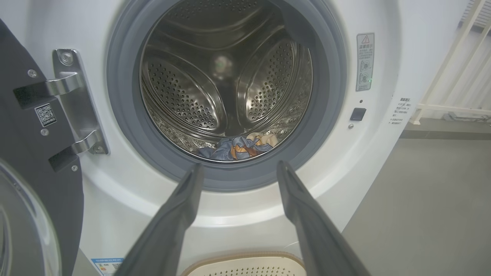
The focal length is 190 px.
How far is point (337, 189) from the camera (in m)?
0.364
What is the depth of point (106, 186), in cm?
27.5
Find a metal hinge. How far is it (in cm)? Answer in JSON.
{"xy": [67, 87], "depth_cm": 19.1}
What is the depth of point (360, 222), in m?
0.644
